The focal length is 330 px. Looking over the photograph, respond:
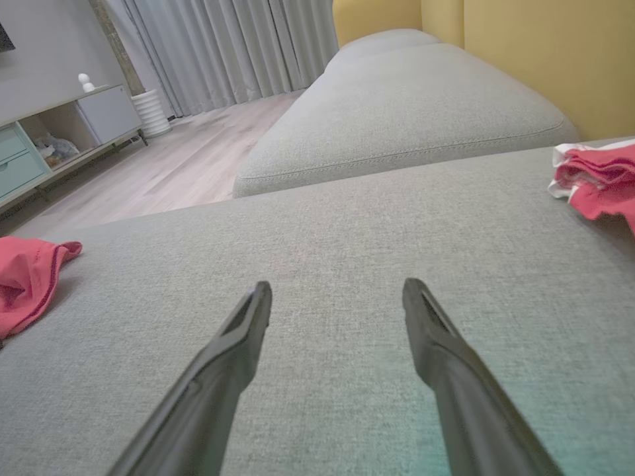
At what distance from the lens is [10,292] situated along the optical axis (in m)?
0.269

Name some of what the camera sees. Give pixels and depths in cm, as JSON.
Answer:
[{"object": "wooden floor", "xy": [186, 166], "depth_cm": 202.6}, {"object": "yellow backrest", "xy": [604, 59], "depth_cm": 44.7}]

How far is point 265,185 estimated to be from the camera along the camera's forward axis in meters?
0.551

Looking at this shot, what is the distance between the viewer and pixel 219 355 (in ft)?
0.255

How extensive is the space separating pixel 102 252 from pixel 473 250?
32.6 cm

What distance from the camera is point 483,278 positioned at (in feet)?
0.549

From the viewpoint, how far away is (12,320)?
0.232 meters

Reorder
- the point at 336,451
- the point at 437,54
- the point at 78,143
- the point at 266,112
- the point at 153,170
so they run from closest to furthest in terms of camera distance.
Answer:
the point at 336,451 < the point at 437,54 < the point at 153,170 < the point at 78,143 < the point at 266,112

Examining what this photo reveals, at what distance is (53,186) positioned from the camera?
2.462m

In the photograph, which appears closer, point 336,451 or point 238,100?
point 336,451

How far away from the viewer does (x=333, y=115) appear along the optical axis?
2.053ft

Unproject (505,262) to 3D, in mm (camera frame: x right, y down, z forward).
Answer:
(103, 14, 173)

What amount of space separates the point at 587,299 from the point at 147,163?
2590 mm

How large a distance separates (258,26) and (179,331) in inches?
145.66

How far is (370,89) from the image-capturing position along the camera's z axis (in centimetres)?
72.2

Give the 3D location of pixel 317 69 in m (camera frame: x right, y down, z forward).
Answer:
(0.000, -1.661, 3.363)

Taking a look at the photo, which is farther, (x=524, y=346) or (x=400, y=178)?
(x=400, y=178)

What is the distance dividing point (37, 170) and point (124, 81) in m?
1.508
